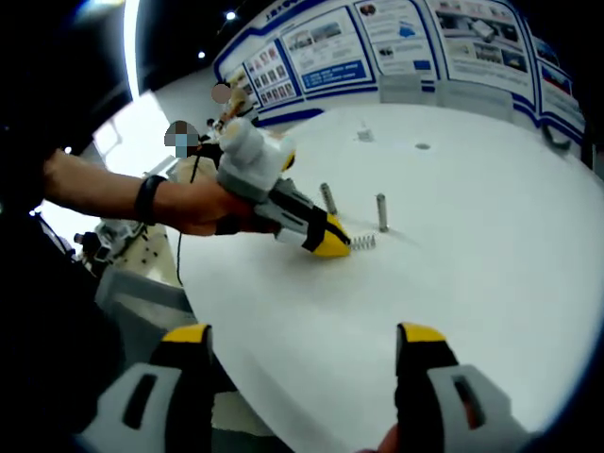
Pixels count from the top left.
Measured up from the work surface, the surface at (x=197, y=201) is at 143 mm.
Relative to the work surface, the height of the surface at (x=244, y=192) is 130 mm.
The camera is 204 mm above the work surface.
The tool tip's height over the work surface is 79 mm.
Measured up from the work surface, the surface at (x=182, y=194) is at 156 mm.
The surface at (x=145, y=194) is 182 mm above the work surface.
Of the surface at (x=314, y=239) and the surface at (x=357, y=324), the surface at (x=314, y=239) is higher.
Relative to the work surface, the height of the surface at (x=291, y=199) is 81 mm.
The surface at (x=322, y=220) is 45 mm above the work surface.
